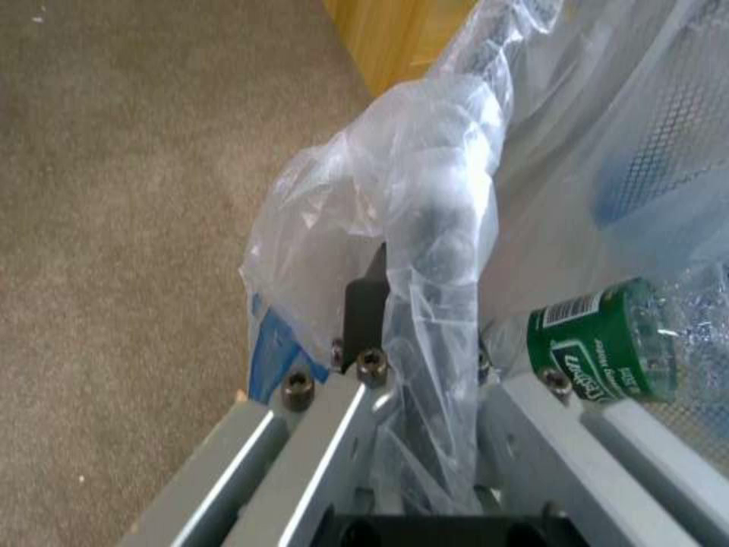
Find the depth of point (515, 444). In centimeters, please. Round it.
9cm
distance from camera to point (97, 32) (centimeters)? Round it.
57cm
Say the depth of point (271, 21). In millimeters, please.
699mm
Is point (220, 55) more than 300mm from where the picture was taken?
Yep
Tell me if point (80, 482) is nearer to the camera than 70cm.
Yep
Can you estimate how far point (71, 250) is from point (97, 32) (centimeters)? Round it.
30cm
